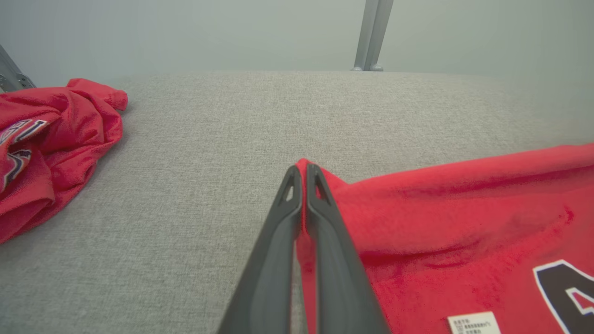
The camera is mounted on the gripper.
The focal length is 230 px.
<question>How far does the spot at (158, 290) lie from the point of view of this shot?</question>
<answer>13.0 centimeters</answer>
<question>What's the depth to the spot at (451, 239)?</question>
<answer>14.7 centimeters</answer>
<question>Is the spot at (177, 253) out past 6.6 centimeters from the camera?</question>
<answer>yes</answer>
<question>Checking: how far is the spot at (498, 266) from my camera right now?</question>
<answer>14.1 centimeters</answer>
